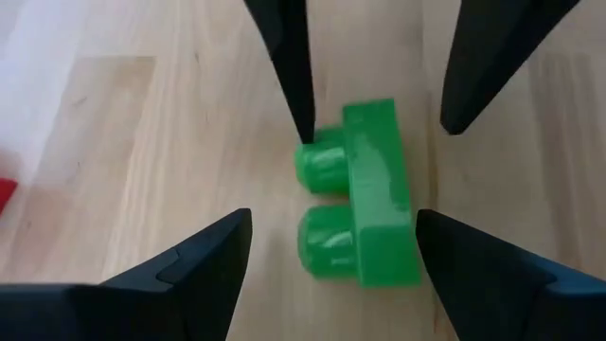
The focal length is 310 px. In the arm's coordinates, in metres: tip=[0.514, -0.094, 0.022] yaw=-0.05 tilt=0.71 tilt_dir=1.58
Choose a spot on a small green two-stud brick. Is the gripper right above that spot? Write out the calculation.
Small green two-stud brick: pixel (375, 193)
Going straight down, the gripper lands at: (333, 227)
Offset right in the image ≈ 0.013 m
Offset up in the image ≈ 0.007 m
Image right, in the arm's axes = (cos(yaw), sin(yaw)) = (cos(-0.05), sin(-0.05)) = (0.999, -0.050)
Image up, in the arm's axes = (-sin(yaw), cos(yaw)) = (0.050, 0.999)
Move = offset right × image right + offset up × image up = 0.013 × (0.999, -0.050) + 0.007 × (0.050, 0.999) = (0.013, 0.006) m
Target = tip + move = (0.514, -0.094) + (0.013, 0.006) = (0.527, -0.088) m
Distance to move = √(0.013² + 0.006²) = 0.014 m
Lined up (within 0.02 m)? 0.014 < 0.02, so yes
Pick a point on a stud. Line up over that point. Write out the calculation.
Stud: pixel (317, 166)
Going straight down, the gripper lands at: (333, 227)
Offset right in the image ≈ -0.005 m
Offset up in the image ≈ 0.022 m
Image right, in the arm's axes = (cos(yaw), sin(yaw)) = (cos(-0.05), sin(-0.05)) = (0.999, -0.050)
Image up, in the arm's axes = (-sin(yaw), cos(yaw)) = (0.050, 0.999)
Move = offset right × image right + offset up × image up = -0.005 × (0.999, -0.050) + 0.022 × (0.050, 0.999) = (-0.004, 0.022) m
Target = tip + move = (0.514, -0.094) + (-0.004, 0.022) = (0.510, -0.072) m
Distance to move = √((-0.004)² + 0.022²) = 0.022 m
Lined up to begin with (within 0.02 m)? 0.022 ≥ 0.02, so no
